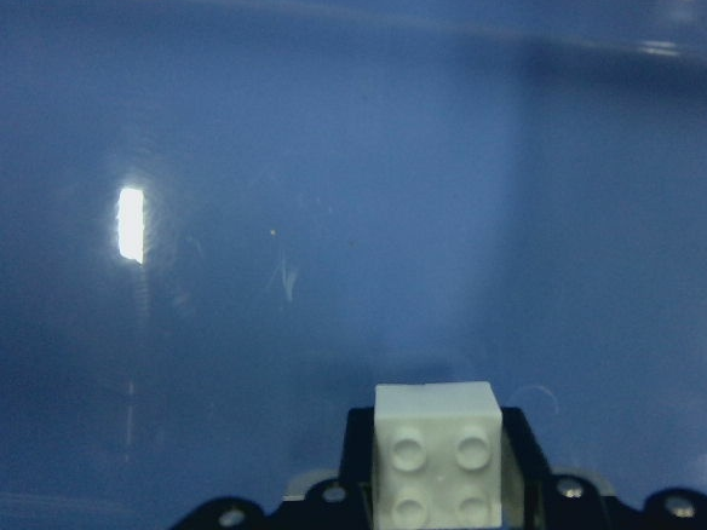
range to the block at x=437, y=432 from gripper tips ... 1.9cm.
